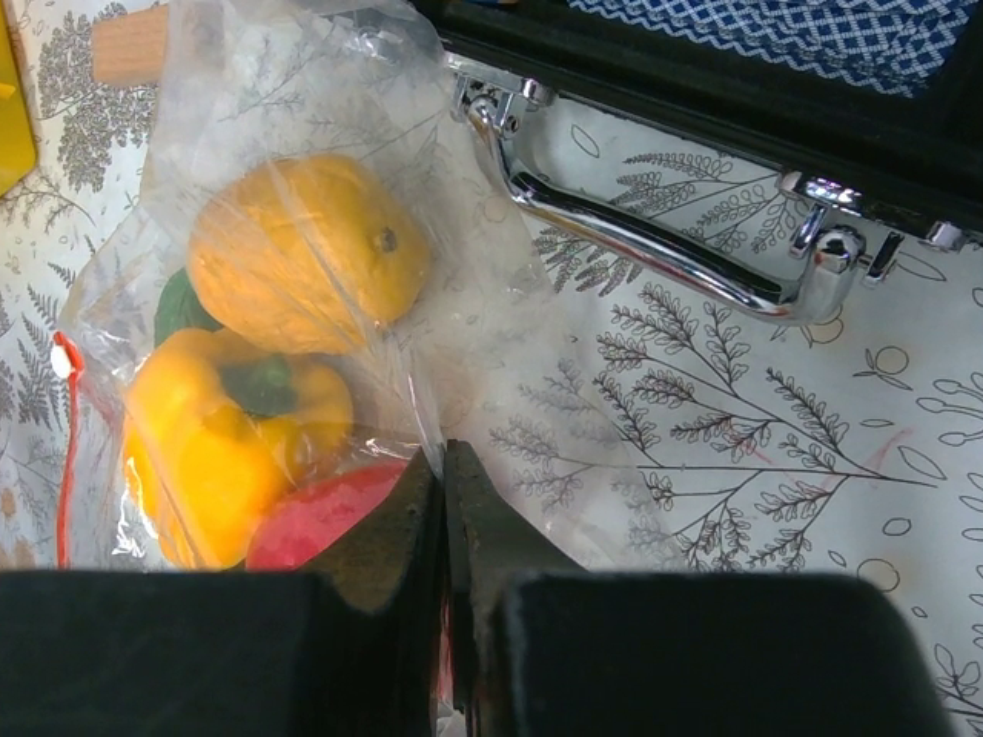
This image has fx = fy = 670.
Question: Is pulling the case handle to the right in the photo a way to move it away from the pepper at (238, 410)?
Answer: Yes.

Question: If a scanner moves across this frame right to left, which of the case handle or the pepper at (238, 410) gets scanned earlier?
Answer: The case handle.

